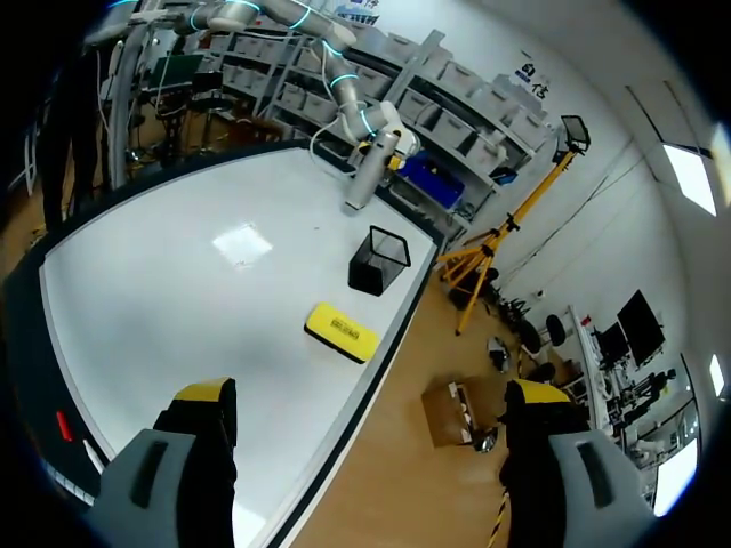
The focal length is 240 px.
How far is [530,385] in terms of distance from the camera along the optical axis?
0.08m

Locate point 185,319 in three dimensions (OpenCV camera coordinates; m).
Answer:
(-0.254, 0.054, 0.255)

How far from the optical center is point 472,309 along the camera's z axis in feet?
6.98

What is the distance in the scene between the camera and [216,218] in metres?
0.38

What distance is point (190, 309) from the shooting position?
26.6cm

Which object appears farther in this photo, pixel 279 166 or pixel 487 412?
pixel 487 412

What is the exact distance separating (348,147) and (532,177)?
5.851 feet

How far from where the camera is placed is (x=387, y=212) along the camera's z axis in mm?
716

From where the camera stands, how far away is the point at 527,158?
1.49 m

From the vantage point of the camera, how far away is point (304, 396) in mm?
281

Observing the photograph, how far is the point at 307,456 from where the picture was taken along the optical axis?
9.05 inches

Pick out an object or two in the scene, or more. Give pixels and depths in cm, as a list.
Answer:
- eraser (342, 331): 34.9 cm

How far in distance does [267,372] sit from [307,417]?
7.8cm

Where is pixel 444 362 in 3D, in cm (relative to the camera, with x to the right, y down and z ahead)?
(50.3, 57.1, 153.5)

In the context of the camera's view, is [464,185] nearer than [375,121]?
No

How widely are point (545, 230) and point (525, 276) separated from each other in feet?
1.95

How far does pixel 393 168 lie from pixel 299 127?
2171 millimetres

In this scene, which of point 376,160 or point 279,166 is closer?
point 376,160
